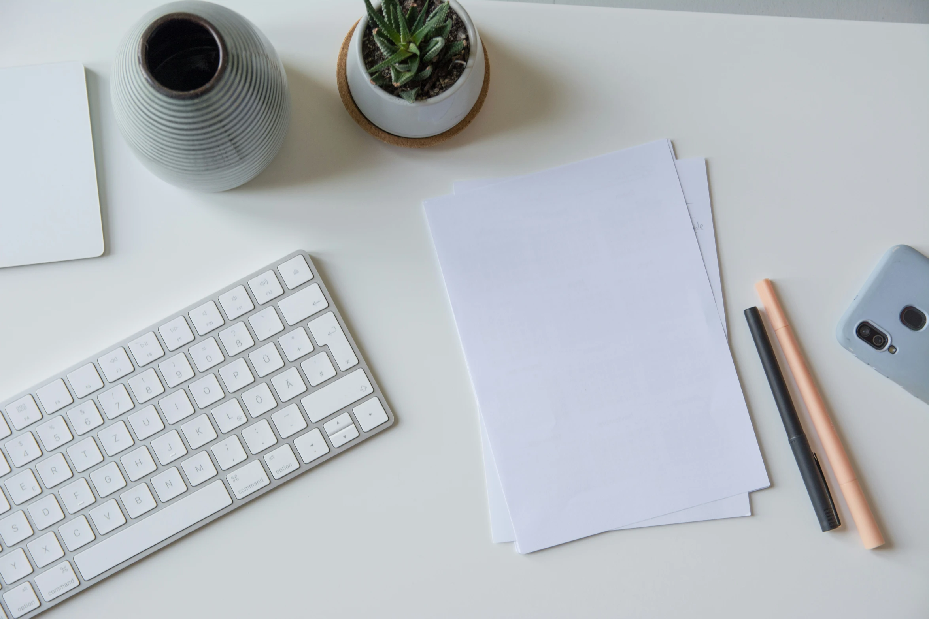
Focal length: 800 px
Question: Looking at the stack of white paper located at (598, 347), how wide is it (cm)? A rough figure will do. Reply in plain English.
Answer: To fit around the stack of white paper located at (598, 347), the fingers should spread 15 cm.

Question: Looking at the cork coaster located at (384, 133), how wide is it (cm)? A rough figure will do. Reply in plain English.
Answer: To fit around the cork coaster located at (384, 133), the fingers should spread 8 cm.

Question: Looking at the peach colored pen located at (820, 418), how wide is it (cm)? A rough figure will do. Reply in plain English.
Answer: To fit around the peach colored pen located at (820, 418), the fingers should spread 1 cm.

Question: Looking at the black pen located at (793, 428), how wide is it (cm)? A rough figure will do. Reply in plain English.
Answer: To fit around the black pen located at (793, 428), the fingers should spread 1 cm.

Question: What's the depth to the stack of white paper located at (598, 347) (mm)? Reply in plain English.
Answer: The stack of white paper located at (598, 347) has a depth from the camera of 464 mm.

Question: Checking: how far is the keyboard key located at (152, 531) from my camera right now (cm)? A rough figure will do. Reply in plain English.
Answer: The camera is separated from the keyboard key located at (152, 531) by 44 cm.

